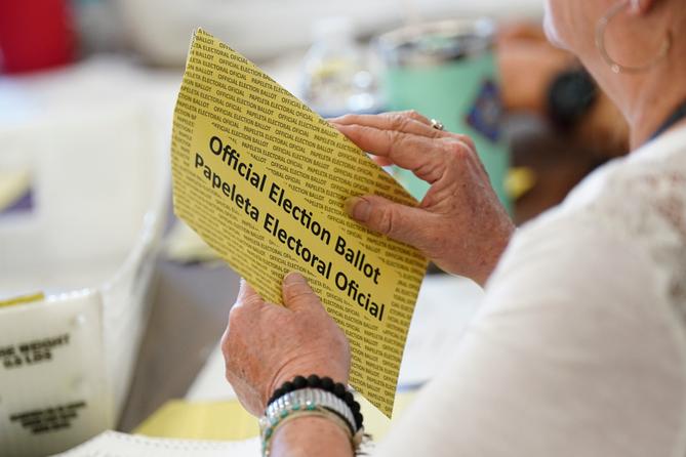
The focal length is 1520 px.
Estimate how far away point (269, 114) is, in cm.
110.8
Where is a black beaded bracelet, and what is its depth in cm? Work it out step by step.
Pixel: (324, 386)
Edge pixels: (284, 382), (359, 404)
Size in the image = sqrt((359 - 284)^2 + (404 - 382)^2) = 78 px
Physical size ≈ 5.3 cm
Depth = focal length * physical size / size in the image = 1520 * 5.3 / 78 = 103.3 cm
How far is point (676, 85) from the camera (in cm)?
102.1
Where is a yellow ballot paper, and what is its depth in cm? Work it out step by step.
Pixel: (291, 205)
Edge pixels: (187, 64), (399, 365)
Size in the image = sqrt((399 - 187)^2 + (365 - 64)^2) = 368 px
Physical size ≈ 27.2 cm
Depth = focal length * physical size / size in the image = 1520 * 27.2 / 368 = 112.3 cm
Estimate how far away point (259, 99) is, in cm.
110.5
